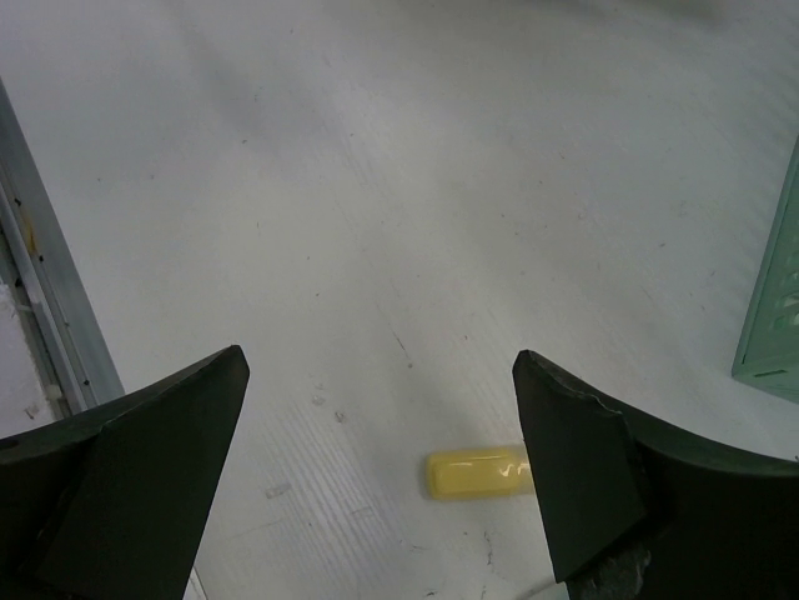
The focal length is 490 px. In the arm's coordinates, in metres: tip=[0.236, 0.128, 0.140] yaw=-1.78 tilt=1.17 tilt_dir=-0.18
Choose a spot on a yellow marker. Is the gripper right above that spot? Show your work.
Yellow marker: pixel (483, 471)
Where the gripper would land: (407, 401)
Gap right in the image: about 0.039 m
Gap up in the image: about -0.036 m
Image right, in the arm's axes = (cos(yaw), sin(yaw)) = (cos(-1.78), sin(-1.78)) = (-0.208, -0.978)
Image up, in the arm's axes = (-sin(yaw), cos(yaw)) = (0.978, -0.208)
Move = gap right * image right + gap up * image up = 0.039 * (-0.208, -0.978) + (-0.036) * (0.978, -0.208) = (-0.043, -0.031) m
New position = tip + move = (0.236, 0.128) + (-0.043, -0.031) = (0.193, 0.097) m
Distance to move = sqrt((-0.043)^2 + (-0.031)^2) = 0.053 m
Lined up (within 0.02 m)? 0.053 >= 0.02, so no
